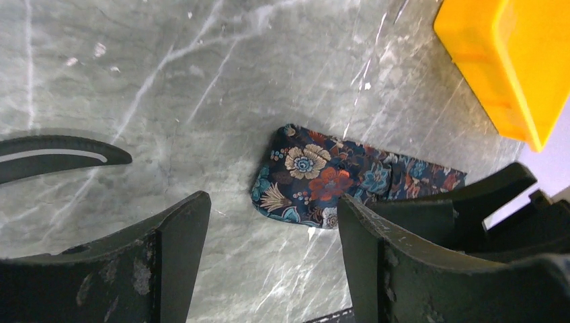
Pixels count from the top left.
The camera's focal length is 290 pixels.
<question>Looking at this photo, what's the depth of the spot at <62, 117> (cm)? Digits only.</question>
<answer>13.7</answer>
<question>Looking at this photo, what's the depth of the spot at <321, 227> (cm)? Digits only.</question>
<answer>24.2</answer>
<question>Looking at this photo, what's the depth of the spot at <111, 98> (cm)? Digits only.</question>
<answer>14.6</answer>
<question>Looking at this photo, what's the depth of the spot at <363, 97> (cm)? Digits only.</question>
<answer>26.2</answer>
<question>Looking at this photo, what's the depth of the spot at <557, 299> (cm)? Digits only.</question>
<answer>3.4</answer>
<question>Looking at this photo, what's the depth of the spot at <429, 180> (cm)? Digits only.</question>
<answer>38.1</answer>
